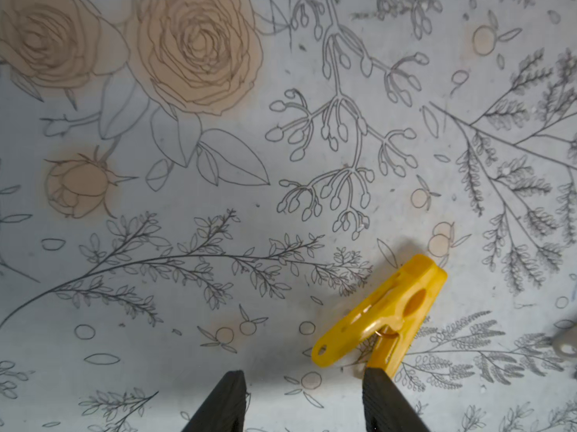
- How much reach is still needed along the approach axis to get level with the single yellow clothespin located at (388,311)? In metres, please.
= 0.008
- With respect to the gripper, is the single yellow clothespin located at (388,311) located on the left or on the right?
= right
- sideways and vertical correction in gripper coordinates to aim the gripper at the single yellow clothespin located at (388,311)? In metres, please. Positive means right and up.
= 0.032, 0.022
